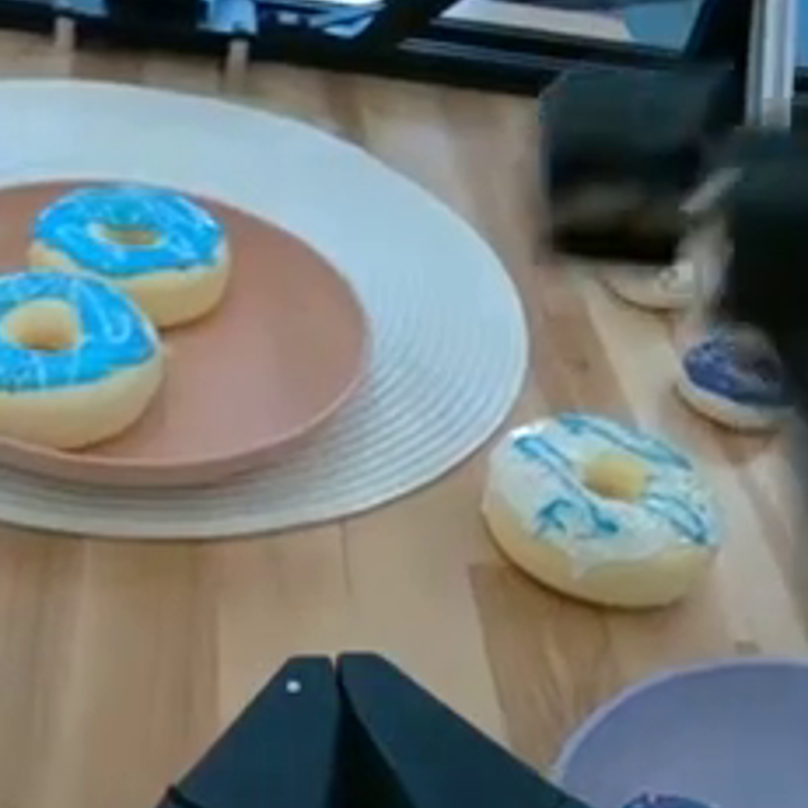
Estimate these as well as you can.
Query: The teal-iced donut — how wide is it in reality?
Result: 78 millimeters, roughly.
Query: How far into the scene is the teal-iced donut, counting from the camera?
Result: The depth is 383 millimeters.
